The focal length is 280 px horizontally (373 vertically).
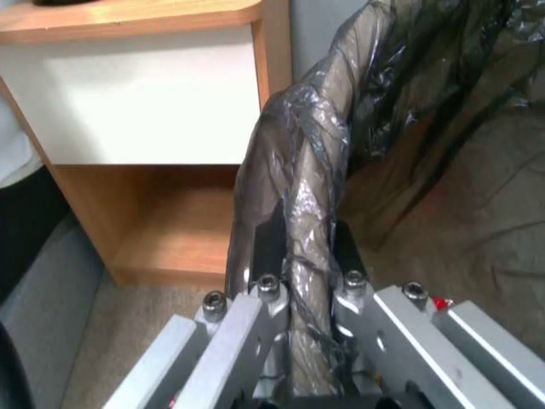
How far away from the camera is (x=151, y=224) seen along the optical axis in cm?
66.5

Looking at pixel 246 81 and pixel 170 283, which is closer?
pixel 246 81

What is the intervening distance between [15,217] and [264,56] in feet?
1.467

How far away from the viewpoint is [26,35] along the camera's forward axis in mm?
265

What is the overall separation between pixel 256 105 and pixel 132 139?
19.7 centimetres

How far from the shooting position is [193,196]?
0.709 metres

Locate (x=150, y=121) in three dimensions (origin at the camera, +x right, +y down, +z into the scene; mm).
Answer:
(-170, -89, 387)

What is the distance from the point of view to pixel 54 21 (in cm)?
26.7

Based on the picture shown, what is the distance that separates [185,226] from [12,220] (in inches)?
11.98

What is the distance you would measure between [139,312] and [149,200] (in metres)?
0.212

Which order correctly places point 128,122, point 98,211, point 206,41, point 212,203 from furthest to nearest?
point 212,203
point 98,211
point 128,122
point 206,41

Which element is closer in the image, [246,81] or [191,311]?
[246,81]

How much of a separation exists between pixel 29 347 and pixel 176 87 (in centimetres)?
42.5

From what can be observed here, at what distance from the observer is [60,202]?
52.8 centimetres

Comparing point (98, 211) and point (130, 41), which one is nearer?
point (130, 41)

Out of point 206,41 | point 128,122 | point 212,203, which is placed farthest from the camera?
point 212,203

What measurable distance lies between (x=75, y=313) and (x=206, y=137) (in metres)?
0.439

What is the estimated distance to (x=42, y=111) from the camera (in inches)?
16.11

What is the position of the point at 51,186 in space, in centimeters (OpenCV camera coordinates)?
(-40.4, -2.7, 50.2)

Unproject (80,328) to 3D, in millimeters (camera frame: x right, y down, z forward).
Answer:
(-405, 194, 578)

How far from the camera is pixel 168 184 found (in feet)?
2.421

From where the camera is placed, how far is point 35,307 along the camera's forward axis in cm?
47.7

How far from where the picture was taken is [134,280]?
0.639 metres
